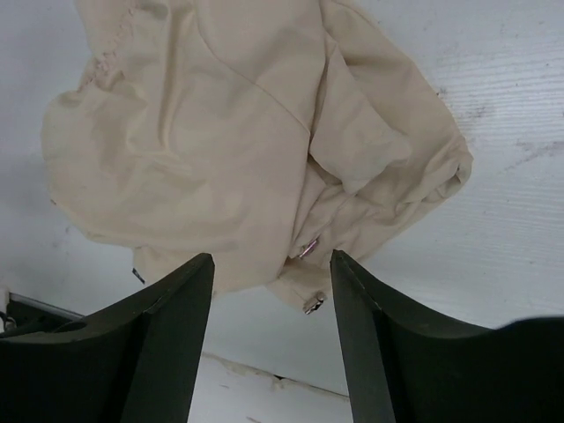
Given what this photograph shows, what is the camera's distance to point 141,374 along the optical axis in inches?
2.98

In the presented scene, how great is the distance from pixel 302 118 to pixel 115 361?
9.43 inches

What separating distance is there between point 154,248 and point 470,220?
30.8 cm

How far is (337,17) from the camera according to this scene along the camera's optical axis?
28.0 centimetres

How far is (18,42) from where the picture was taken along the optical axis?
46.8 centimetres

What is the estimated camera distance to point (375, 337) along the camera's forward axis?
0.259 ft

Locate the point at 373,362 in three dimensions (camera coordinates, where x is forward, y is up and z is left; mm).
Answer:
(82, -35, -21)

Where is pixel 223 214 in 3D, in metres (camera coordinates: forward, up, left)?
(0.307, 0.000, 0.053)

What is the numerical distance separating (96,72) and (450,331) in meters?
0.42

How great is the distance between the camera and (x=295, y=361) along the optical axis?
0.34 metres

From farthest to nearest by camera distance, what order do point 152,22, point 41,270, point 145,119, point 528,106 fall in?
point 41,270
point 145,119
point 152,22
point 528,106

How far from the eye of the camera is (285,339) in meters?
0.34

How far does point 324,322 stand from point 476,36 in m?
0.26

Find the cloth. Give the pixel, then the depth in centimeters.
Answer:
(221, 132), 29.4 centimeters

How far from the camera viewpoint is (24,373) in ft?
0.15

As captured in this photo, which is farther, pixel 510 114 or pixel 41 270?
pixel 41 270

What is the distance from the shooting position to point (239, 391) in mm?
364

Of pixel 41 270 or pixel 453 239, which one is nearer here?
pixel 453 239
